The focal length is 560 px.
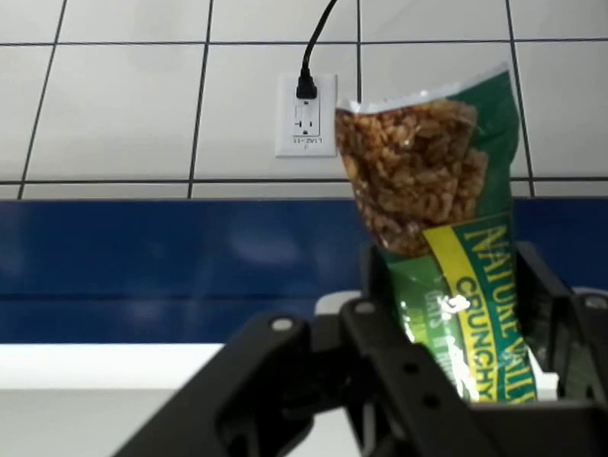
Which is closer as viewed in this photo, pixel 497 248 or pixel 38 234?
pixel 497 248

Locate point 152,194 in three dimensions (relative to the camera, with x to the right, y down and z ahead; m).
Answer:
(-0.179, -0.041, 0.680)

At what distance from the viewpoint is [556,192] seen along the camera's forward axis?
0.641 m

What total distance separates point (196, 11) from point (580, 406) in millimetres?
776

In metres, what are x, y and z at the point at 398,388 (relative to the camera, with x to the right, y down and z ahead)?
(0.015, 0.026, 0.089)

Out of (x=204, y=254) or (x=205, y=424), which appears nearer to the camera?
(x=205, y=424)

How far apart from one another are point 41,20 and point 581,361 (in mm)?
849

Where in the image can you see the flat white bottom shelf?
(29, 367)

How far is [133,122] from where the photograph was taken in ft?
2.347

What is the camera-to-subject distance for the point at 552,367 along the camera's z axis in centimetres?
13.6

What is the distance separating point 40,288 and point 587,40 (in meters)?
0.721

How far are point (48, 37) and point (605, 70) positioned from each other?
0.740 m

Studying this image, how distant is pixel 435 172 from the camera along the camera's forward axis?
5.47 inches

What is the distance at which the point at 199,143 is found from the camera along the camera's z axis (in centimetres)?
69.9

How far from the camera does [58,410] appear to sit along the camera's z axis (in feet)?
1.766

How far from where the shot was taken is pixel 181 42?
753 mm

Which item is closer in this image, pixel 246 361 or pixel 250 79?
pixel 246 361

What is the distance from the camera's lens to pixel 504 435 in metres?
0.087
